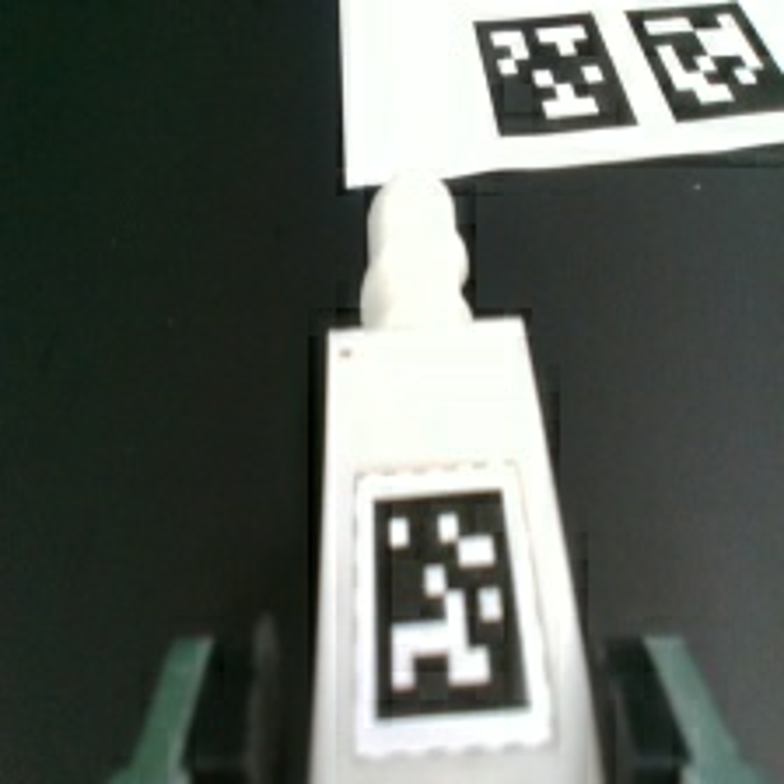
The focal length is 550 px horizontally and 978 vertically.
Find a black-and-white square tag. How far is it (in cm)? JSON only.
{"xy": [551, 75], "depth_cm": 20.5}
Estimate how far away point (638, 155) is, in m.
0.183
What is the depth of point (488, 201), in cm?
17.4
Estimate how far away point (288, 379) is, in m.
0.144
